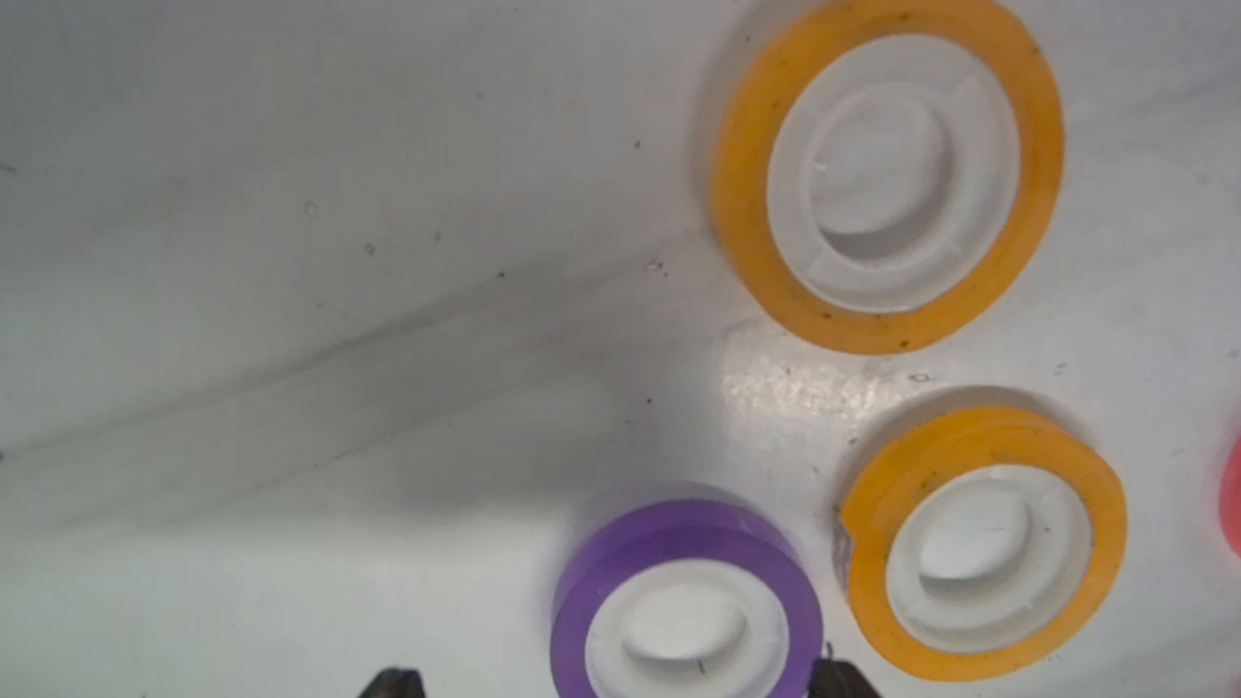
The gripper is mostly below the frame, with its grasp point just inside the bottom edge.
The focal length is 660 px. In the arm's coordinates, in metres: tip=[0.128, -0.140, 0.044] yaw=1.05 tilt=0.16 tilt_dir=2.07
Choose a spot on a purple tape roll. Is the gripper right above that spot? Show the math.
Purple tape roll: at (693, 536)
Spot straight below the gripper: (576, 539)
Gap right in the picture ≈ 0.022 m
Gap up in the picture ≈ 0.002 m
Picture right, in the arm's axes = (cos(yaw), sin(yaw)) = (cos(1.05), sin(1.05)) = (0.498, 0.867)
Picture up, in the arm's axes = (-sin(yaw), cos(yaw)) = (-0.867, 0.498)
Move = gap right × picture right + gap up × picture up = 0.022 × (0.498, 0.867) + 0.002 × (-0.867, 0.498) = (0.009, 0.020) m
New position = tip + move = (0.128, -0.140) + (0.009, 0.020) = (0.137, -0.120) m
Distance to move = √(0.009² + 0.020²) = 0.022 m
Lined up (within 0.02 m)? 0.022 ≥ 0.02, so no
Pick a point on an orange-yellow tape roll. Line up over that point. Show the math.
Orange-yellow tape roll: at (980, 438)
Spot straight below the gripper: (576, 539)
Gap right in the picture ≈ 0.075 m
Gap up in the picture ≈ 0.019 m
Picture right, in the arm's axes = (cos(yaw), sin(yaw)) = (cos(1.05), sin(1.05)) = (0.498, 0.867)
Picture up, in the arm's axes = (-sin(yaw), cos(yaw)) = (-0.867, 0.498)
Move = gap right × picture right + gap up × picture up = 0.075 × (0.498, 0.867) + 0.019 × (-0.867, 0.498) = (0.021, 0.074) m
New position = tip + move = (0.128, -0.140) + (0.021, 0.074) = (0.149, -0.066) m
Distance to move = √(0.021² + 0.074²) = 0.077 m
Lined up already (within 0.02 m)? 0.077 ≥ 0.02, so no
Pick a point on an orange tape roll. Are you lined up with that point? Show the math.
Orange tape roll: at (954, 614)
Spot straight below the gripper: (576, 539)
Gap right in the picture ≈ 0.080 m
Gap up in the picture ≈ -0.022 m
Picture right, in the arm's axes = (cos(yaw), sin(yaw)) = (cos(1.05), sin(1.05)) = (0.498, 0.867)
Picture up, in the arm's axes = (-sin(yaw), cos(yaw)) = (-0.867, 0.498)
Move = gap right × picture right + gap up × picture up = 0.080 × (0.498, 0.867) + (-0.022) × (-0.867, 0.498) = (0.059, 0.058) m
New position = tip + move = (0.128, -0.140) + (0.059, 0.058) = (0.187, -0.082) m
Distance to move = √(0.059² + 0.058²) = 0.083 m
Lined up (within 0.02 m)? 0.083 ≥ 0.02, so no
